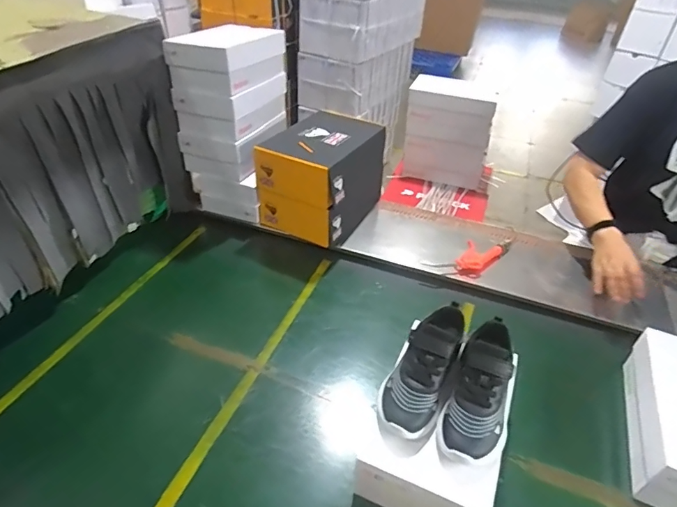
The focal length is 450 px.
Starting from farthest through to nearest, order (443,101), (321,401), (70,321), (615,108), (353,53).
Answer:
(353,53)
(443,101)
(615,108)
(70,321)
(321,401)

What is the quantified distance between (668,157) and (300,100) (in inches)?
72.79

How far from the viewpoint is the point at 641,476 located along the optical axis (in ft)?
2.297

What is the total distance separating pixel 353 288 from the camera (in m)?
1.060

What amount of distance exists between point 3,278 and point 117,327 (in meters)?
0.252

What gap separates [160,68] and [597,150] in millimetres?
1117

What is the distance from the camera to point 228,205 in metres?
1.219

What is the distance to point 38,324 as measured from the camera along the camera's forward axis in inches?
35.83

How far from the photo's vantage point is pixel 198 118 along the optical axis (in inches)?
43.46

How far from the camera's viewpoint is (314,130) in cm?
117.1

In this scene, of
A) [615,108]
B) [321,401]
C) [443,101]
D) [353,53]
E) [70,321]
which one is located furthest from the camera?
[353,53]

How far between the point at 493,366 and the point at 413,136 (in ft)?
3.883

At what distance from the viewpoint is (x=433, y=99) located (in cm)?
159.1

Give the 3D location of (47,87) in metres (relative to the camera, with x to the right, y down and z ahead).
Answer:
(-0.515, -0.294, 0.798)

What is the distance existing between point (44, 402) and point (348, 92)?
1.932m

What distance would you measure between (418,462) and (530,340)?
18.81 inches

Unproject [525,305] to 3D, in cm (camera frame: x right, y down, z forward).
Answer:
(42.0, 11.7, 101.2)

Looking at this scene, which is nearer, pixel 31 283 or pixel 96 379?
pixel 31 283

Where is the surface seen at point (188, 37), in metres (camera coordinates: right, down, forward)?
(-0.367, -0.528, 1.105)

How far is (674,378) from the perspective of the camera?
0.758m

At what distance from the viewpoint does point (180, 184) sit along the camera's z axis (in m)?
1.218

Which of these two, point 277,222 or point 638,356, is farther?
point 277,222

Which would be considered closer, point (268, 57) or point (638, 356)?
point (638, 356)
